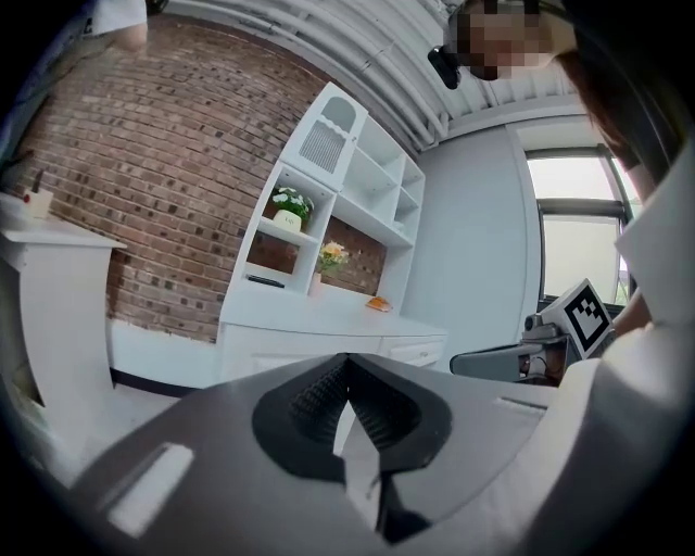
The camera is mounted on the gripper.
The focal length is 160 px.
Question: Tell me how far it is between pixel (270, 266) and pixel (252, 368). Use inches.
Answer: approximately 27.1 in

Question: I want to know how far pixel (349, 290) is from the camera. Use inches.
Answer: approximately 43.5 in

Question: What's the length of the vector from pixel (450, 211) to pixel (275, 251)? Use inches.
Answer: approximately 56.7 in

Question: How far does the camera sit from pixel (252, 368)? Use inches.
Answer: approximately 9.7 in

